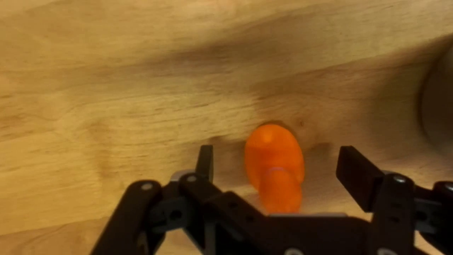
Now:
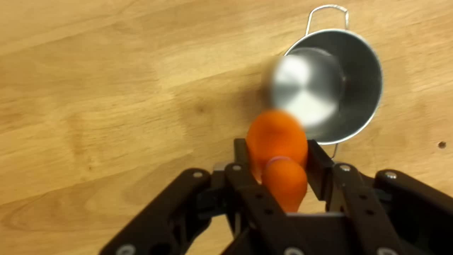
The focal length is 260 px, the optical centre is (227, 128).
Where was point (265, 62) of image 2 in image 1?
[432, 46]
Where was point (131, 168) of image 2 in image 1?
hidden
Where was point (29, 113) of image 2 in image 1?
[33, 115]
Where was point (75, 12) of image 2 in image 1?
out of view
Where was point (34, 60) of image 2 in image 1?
[33, 32]
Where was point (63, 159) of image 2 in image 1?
[85, 183]
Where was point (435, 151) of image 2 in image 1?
out of view
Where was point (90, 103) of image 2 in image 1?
[122, 105]
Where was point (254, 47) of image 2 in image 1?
[417, 16]
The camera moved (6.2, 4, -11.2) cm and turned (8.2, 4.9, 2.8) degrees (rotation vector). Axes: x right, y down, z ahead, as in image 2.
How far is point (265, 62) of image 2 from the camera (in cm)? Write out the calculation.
Match in image 1: (432, 46)
Lens distortion: small
Without the rotation = (432, 46) rotated by (-8.2, -4.9, -2.8) degrees = (389, 81)
Disparity in x = 389 - 265 = 124 px
Pixels from centre = 389 - 227 = 162 px
Depth = (focal length · move right - pixels from centre · move ahead) / disparity = (260 · 6.2 - 162 · (-11.2)) / 124 = (1612 - (-1814.4)) / 124 = 3426.4 / 124 = 27.6 cm
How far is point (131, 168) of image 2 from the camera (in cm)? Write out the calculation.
Match in image 1: hidden, so can't triangulate
Estimated depth ≈ 29.5 cm
